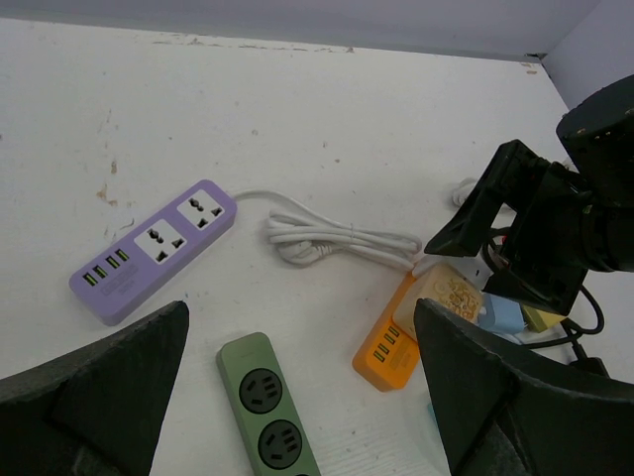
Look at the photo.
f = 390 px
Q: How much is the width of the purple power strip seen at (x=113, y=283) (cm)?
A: Roughly 5cm.
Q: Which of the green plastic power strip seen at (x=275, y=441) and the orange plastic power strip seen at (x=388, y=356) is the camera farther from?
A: The orange plastic power strip.
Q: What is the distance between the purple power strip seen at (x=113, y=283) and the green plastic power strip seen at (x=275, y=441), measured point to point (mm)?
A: Roughly 188mm.
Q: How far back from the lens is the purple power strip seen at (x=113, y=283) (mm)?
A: Roughly 321mm.
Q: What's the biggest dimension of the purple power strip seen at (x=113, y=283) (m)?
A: Roughly 0.16m.
